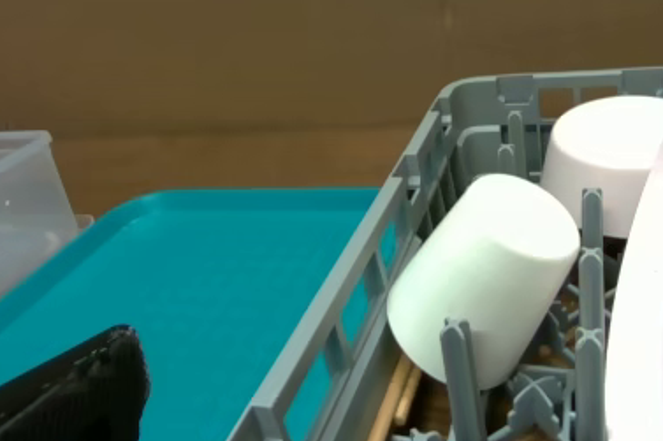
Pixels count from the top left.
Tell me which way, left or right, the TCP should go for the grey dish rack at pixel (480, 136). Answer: right
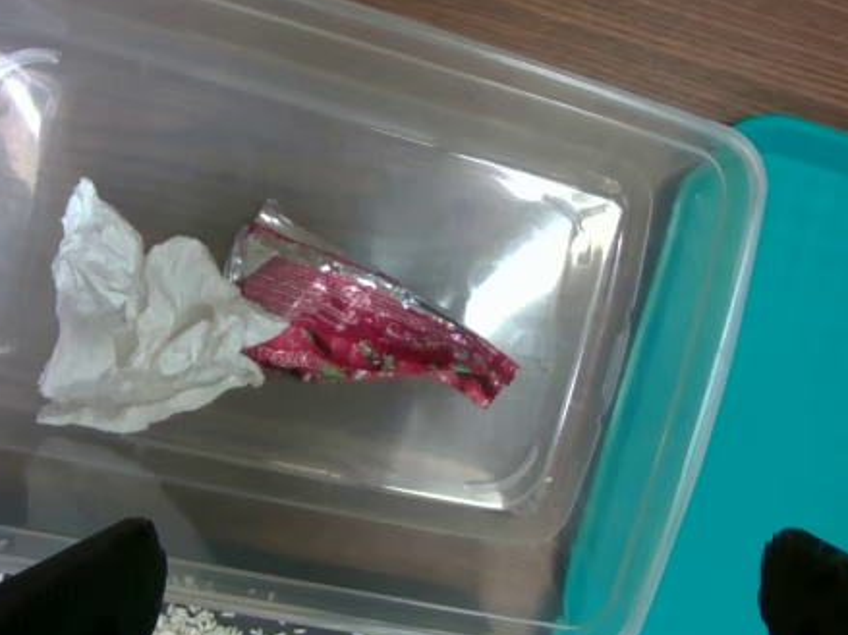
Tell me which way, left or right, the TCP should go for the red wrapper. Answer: left
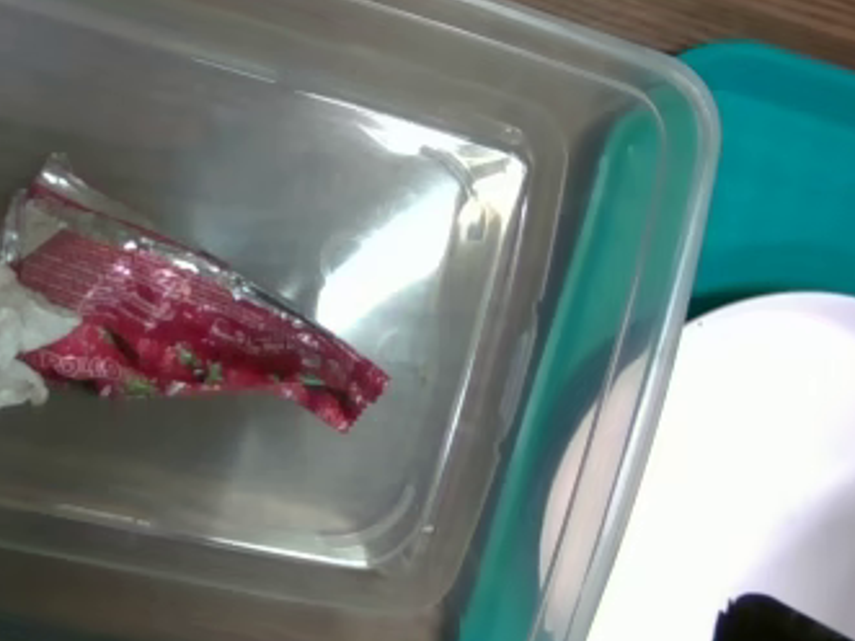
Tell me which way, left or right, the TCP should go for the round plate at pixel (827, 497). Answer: right
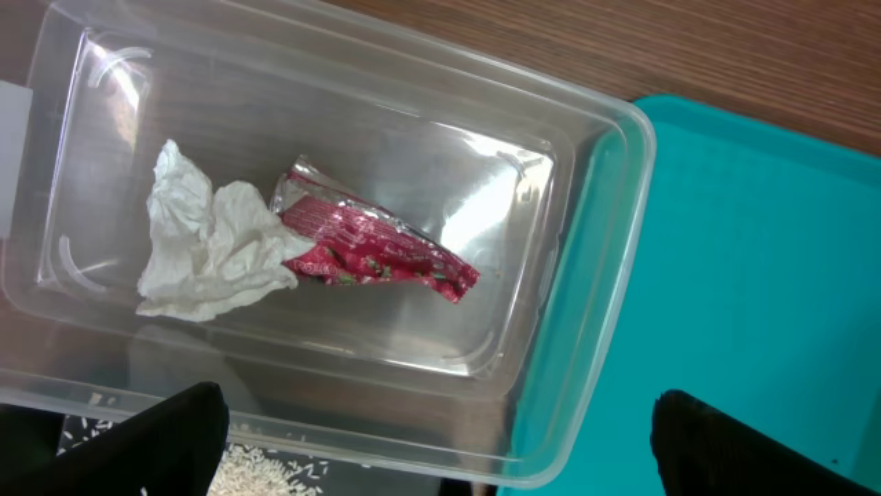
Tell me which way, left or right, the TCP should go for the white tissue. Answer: left
